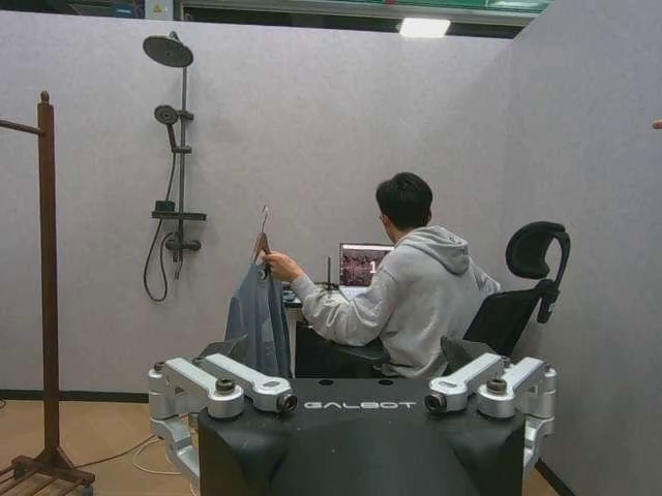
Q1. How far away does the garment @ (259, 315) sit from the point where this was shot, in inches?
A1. Approximately 46.6 inches.

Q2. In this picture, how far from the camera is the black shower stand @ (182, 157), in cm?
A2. Approximately 220.5 centimeters.

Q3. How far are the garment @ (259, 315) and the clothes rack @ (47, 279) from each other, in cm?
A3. Approximately 91.8 centimeters.

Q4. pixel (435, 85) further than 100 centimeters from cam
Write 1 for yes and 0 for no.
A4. 1

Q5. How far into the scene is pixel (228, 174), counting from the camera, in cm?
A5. Approximately 225.8 centimeters.

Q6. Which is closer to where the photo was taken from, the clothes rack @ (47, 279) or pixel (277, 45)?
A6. The clothes rack @ (47, 279).

